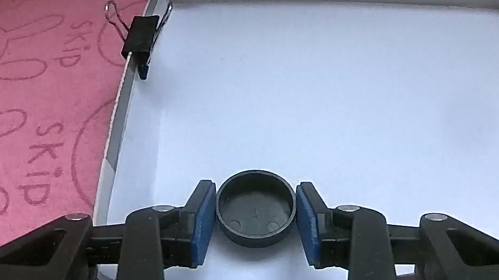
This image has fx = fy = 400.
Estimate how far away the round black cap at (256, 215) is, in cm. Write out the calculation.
Physical span: about 3.3 cm
Endpoints: (256, 169), (256, 248)
Span in the image = 248 - 169 = 79 px
Depth = focal length * physical span / span in the image = 400 * 3.3 / 79 = 16.7 cm
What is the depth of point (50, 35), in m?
0.270
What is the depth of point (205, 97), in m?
0.221
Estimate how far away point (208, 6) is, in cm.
29.0
